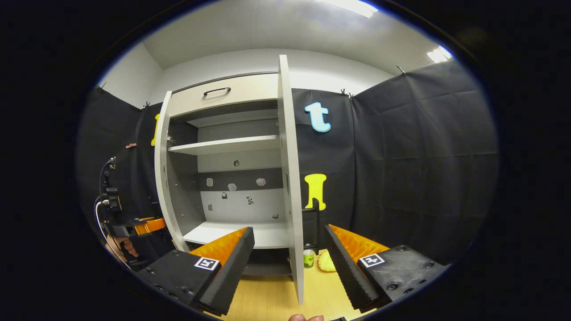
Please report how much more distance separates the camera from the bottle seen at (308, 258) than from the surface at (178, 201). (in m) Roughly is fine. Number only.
0.03

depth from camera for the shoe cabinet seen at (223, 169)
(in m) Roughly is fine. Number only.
0.21

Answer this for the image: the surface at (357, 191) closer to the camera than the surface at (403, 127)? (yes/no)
No.

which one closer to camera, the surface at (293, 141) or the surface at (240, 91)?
surface at (293, 141)

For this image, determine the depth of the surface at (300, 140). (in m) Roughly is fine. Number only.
0.29

